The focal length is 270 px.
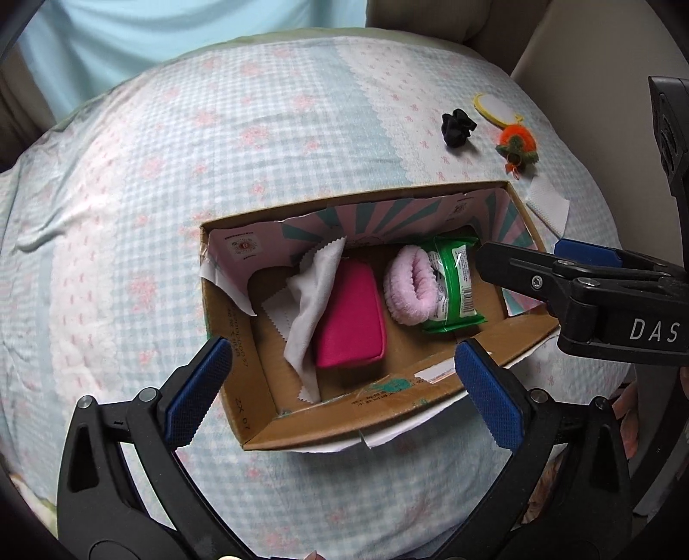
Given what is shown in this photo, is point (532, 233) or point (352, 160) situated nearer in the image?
point (532, 233)

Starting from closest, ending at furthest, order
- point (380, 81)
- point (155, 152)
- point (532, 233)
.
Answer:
1. point (532, 233)
2. point (155, 152)
3. point (380, 81)

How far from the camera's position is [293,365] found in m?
0.21

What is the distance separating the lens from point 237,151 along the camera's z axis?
1.087ft

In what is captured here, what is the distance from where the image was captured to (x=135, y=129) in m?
0.33

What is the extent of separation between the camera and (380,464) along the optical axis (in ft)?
0.72

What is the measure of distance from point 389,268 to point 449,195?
96 mm

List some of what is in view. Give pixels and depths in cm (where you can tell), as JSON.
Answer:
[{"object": "grey cloth", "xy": [311, 301], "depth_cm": 21.5}, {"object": "white folded tissue", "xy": [547, 204], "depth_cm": 36.3}, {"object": "black scrunchie", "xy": [457, 127], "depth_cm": 35.7}, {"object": "open cardboard box", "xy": [344, 424], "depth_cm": 15.6}, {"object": "green wipes pack", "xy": [454, 286], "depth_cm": 25.4}, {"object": "yellow-rimmed mirror", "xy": [495, 107]}]

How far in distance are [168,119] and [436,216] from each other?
0.47 m

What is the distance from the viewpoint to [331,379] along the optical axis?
0.25 m

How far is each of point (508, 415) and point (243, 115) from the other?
0.46 m

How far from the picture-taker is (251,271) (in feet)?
0.86

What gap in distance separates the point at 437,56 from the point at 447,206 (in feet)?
1.79

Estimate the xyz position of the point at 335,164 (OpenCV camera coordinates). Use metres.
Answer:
(-0.013, -0.134, 0.341)

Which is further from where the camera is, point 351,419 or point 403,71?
point 403,71

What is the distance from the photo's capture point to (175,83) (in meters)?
0.38

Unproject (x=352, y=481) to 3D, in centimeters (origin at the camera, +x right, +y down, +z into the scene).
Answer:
(0.8, 23.0, 21.0)

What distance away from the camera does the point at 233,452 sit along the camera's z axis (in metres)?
0.21
